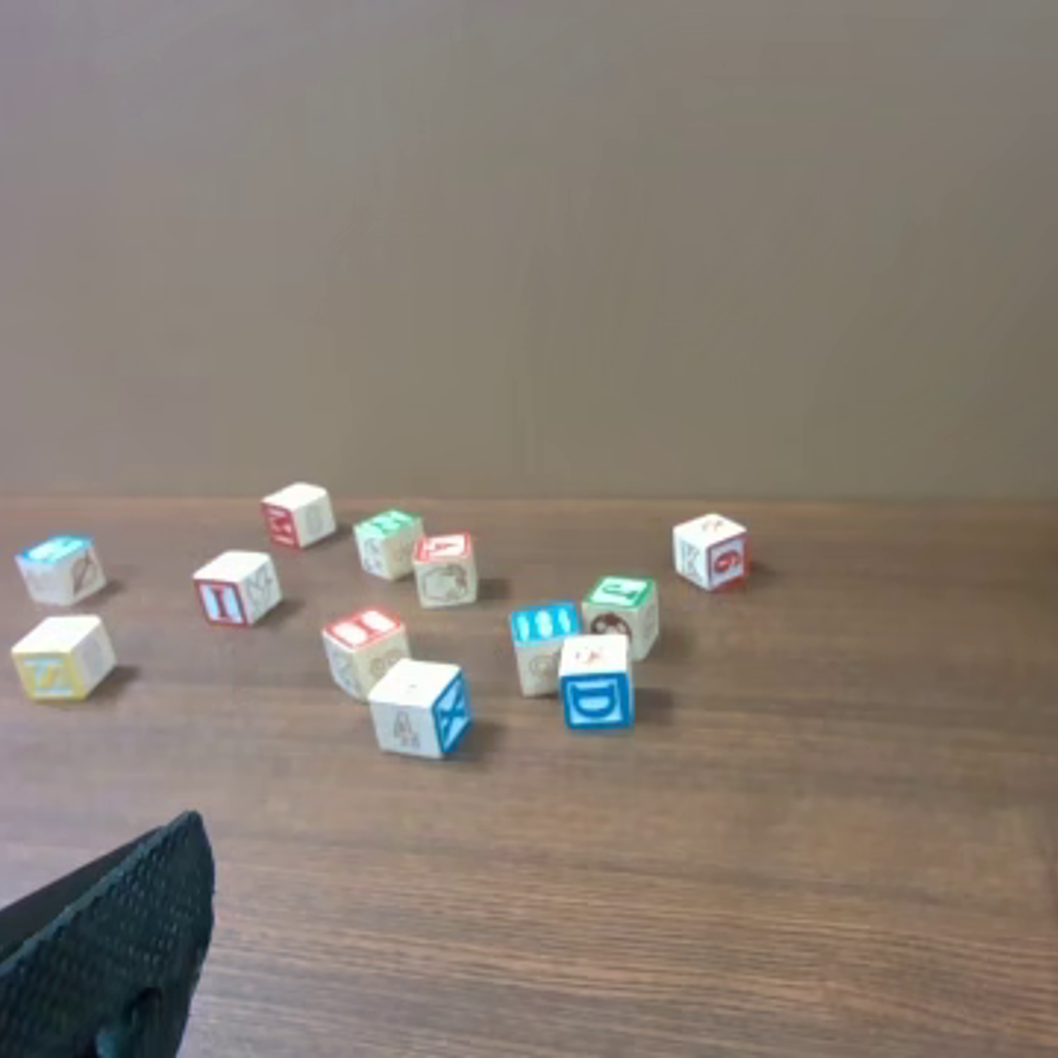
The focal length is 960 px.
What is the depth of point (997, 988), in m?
0.287
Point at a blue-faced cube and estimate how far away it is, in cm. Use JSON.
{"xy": [418, 700], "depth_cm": 39.6}
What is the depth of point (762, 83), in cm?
53.0
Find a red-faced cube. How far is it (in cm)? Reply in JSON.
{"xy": [365, 642], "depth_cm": 43.7}
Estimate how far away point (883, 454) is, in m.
0.615
